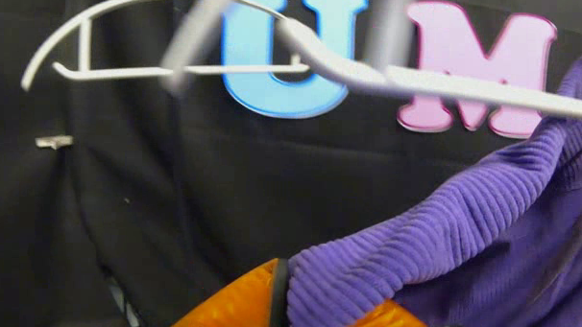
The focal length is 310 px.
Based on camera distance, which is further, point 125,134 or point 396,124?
point 125,134

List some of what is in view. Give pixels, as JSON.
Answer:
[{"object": "purple ribbed garment", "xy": [449, 227]}]

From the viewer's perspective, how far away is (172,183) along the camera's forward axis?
0.77 metres

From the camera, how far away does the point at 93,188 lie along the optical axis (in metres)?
0.78

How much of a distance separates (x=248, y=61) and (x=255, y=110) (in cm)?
12.4

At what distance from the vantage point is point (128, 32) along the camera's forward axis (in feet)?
2.12

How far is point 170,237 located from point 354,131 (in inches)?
24.42

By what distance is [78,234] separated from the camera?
772 mm

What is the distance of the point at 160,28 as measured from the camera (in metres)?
0.63

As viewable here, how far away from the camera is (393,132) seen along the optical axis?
592 millimetres

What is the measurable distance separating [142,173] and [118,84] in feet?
0.92

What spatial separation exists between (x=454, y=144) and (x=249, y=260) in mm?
602

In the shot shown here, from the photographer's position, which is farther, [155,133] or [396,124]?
[155,133]

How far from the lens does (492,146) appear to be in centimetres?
53.8

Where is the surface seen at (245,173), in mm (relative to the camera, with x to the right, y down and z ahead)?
(-106, 27, 708)

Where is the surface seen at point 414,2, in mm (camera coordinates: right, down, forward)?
(253, -360, 501)

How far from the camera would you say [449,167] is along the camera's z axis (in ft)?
1.90

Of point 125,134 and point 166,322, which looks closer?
point 125,134
